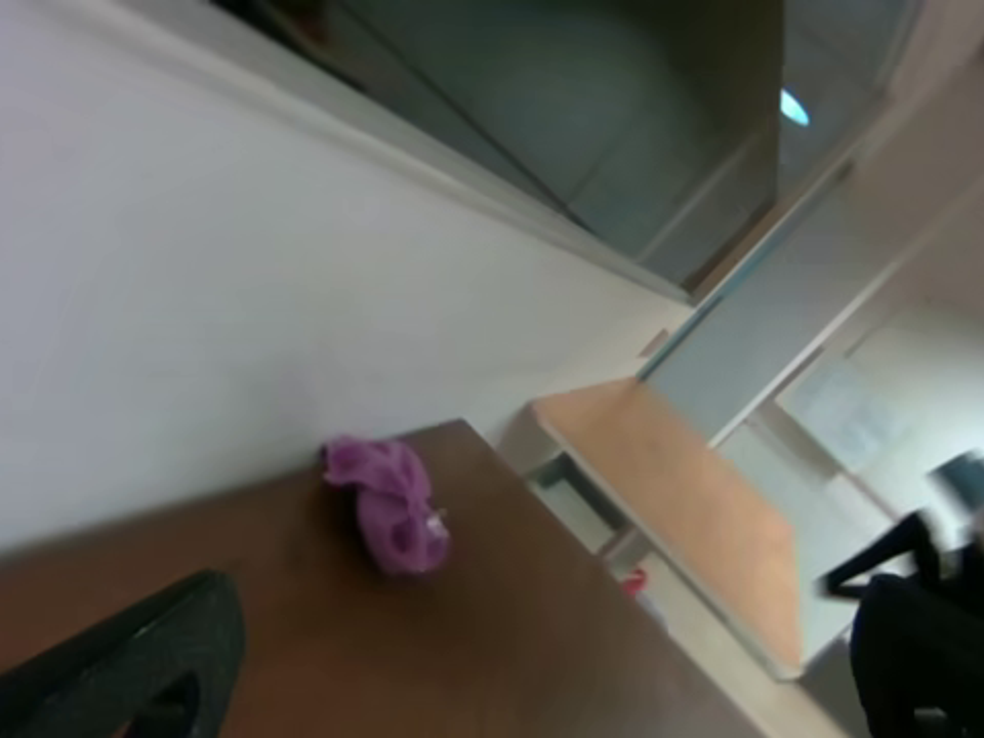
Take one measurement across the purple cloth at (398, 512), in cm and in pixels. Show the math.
True size ~ 18.6 cm
Opposite edges: (352, 436), (433, 569)
Size in the image = sqrt((433 - 352)**2 + (569 - 436)**2) = 156 px
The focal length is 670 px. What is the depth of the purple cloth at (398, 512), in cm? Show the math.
Depth = focal length * true size / size in the image = 670 * 18.6 / 156 = 79.9 cm
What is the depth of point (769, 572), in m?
1.660
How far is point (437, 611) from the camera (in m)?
0.737
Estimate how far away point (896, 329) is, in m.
2.406
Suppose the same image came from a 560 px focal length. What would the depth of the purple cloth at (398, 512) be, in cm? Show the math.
Depth = focal length * true size / size in the image = 560 * 18.6 / 156 = 66.8 cm
